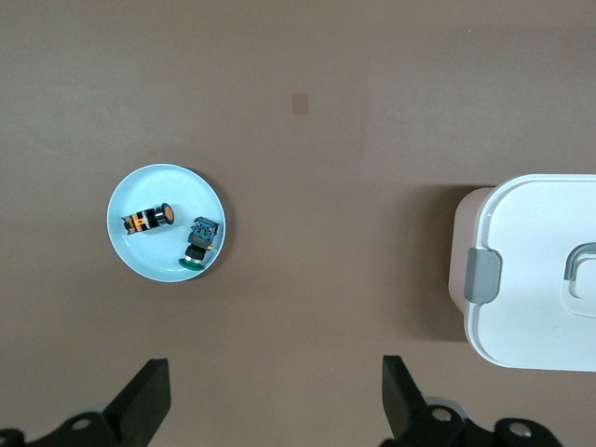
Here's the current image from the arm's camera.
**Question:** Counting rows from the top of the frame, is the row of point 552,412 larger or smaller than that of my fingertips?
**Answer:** larger

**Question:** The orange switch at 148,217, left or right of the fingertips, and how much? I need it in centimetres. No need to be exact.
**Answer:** left: 22 centimetres

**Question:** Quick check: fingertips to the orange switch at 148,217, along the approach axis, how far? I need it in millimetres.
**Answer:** approximately 375 millimetres

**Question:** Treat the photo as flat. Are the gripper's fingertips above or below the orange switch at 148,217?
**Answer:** below

